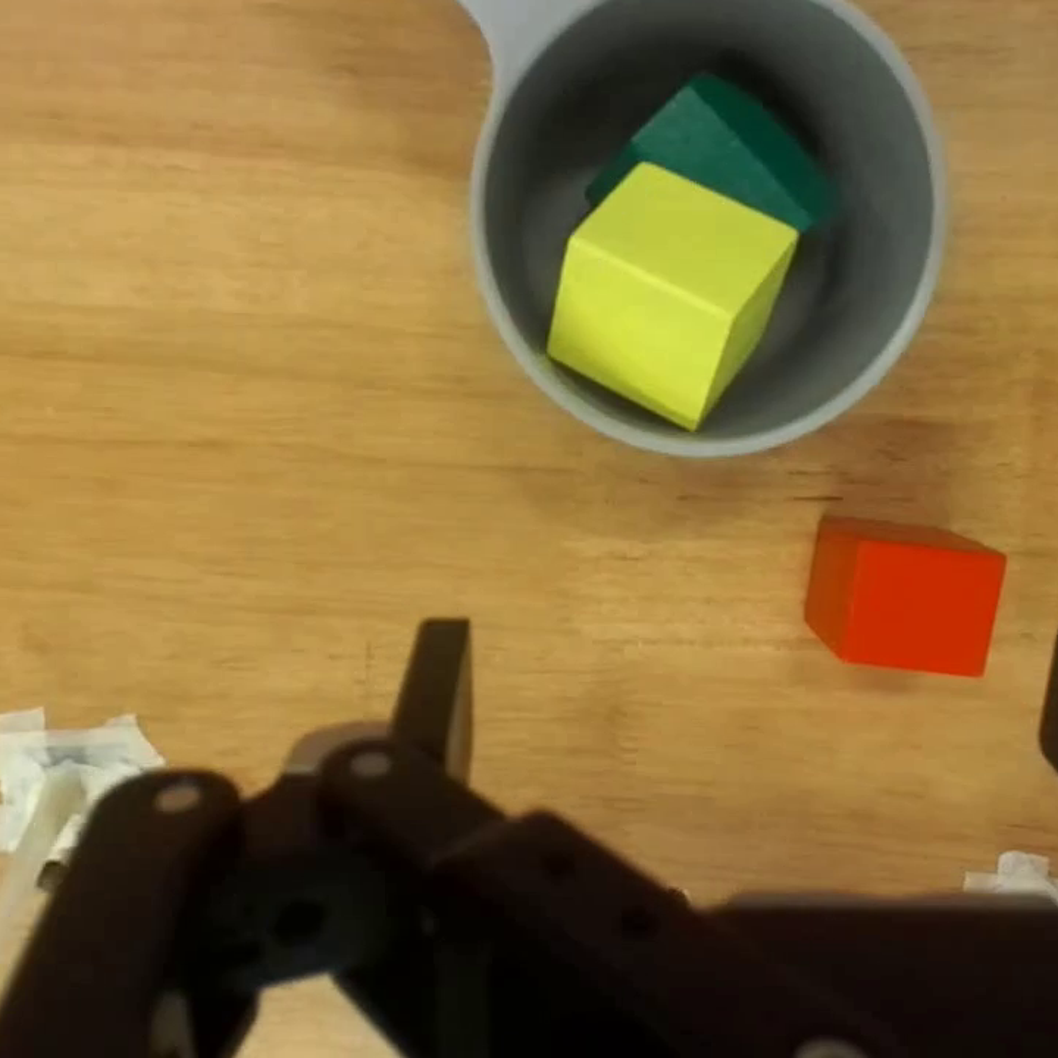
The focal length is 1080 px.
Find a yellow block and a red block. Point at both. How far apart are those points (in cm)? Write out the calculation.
Yellow block: at (678, 259), depth: about 19.2 cm
Red block: at (907, 582), depth: about 23.0 cm
Offset in the image plane: about 8.0 cm
Depth offset = 23.0 - 19.2 = 3.8 cm
Total distance = sqrt(offset in the image plane^2 + depth offset^2) = sqrt(8.0^2 + 3.8^2) = 8.9 cm
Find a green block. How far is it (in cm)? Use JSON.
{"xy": [710, 137], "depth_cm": 20.7}
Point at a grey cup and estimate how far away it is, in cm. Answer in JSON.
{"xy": [592, 56], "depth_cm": 20.4}
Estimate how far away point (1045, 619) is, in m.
0.27
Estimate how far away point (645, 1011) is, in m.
0.07
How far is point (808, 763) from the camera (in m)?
0.27
